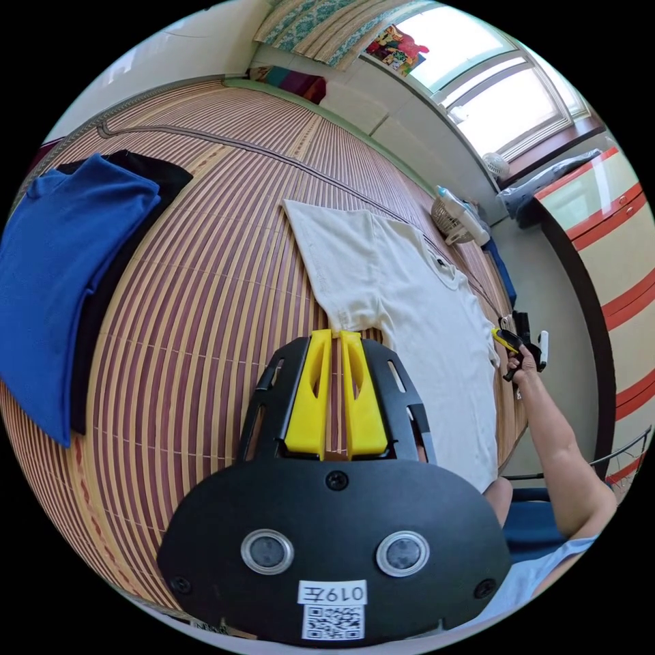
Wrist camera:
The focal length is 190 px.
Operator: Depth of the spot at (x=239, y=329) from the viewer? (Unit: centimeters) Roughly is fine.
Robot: 16 centimeters
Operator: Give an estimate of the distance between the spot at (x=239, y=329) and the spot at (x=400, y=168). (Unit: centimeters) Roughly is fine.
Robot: 126 centimeters
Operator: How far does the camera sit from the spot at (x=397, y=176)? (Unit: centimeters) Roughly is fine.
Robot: 68 centimeters
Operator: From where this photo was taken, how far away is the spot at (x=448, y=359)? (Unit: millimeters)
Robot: 333 millimeters
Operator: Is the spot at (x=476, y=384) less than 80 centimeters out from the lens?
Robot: yes
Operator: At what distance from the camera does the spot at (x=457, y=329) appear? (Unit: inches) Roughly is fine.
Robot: 16 inches
